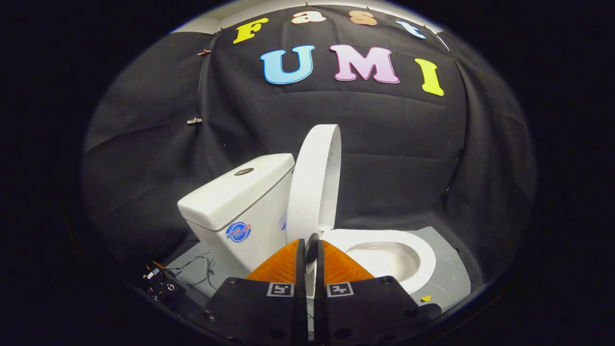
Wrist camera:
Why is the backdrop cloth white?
It isn't; the cloth is black.
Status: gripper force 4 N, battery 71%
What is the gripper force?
4 N
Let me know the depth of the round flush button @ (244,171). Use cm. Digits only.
34.5
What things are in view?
A toilet, gripper fingers, black cloth, colorful letters, some wires and stickers.
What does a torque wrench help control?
How tightly a bolt is turned
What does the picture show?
A gripper with orange fingers is in front of a white toilet, with a black cloth backdrop and colorful letters behind it.
